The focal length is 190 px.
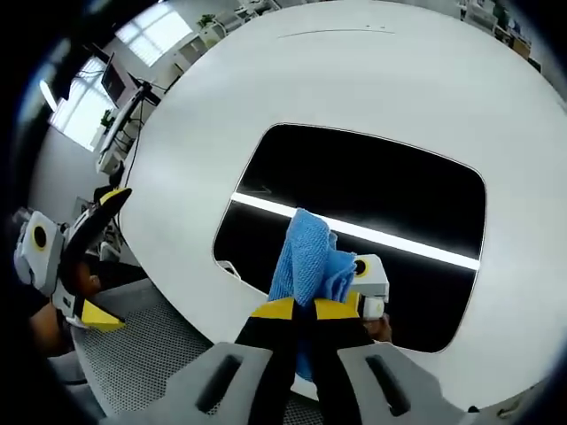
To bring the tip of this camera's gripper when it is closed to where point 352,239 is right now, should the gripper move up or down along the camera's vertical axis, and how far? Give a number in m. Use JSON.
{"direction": "up", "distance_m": 0.038}

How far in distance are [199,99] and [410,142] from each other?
0.395 meters

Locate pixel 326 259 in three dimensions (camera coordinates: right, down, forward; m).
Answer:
(0.019, 0.025, 0.103)

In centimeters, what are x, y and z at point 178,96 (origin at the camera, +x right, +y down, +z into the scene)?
(-33.6, -34.7, 38.6)

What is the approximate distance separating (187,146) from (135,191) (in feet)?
0.641

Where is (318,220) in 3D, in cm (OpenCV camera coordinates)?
(1.5, 0.3, 11.1)

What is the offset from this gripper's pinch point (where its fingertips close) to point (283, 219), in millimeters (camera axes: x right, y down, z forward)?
(-19, -52, 25)

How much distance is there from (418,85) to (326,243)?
23.7 cm

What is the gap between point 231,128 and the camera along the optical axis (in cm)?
22.3

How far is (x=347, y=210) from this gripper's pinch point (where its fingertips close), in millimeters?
67

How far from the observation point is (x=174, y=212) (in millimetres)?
215

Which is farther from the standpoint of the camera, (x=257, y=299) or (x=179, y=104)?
(x=179, y=104)

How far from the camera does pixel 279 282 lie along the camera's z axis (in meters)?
0.114

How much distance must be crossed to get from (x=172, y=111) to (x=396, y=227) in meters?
0.538

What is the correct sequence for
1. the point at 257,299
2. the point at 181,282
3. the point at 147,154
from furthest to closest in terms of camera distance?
the point at 147,154 → the point at 181,282 → the point at 257,299

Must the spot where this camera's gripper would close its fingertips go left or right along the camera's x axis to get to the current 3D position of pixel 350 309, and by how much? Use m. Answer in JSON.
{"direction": "right", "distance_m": 0.019}

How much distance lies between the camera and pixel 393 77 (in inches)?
6.66

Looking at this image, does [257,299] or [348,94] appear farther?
[348,94]

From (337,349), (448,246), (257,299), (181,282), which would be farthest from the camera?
(181,282)

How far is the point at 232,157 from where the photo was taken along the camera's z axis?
0.203 meters

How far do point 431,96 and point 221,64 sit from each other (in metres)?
0.506

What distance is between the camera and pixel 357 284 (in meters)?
0.111

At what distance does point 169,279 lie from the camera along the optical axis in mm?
186

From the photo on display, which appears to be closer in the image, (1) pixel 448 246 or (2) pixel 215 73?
(1) pixel 448 246

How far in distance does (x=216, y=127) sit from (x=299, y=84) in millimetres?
134

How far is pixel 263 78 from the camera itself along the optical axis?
0.810ft

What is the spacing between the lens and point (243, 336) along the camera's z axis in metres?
0.064
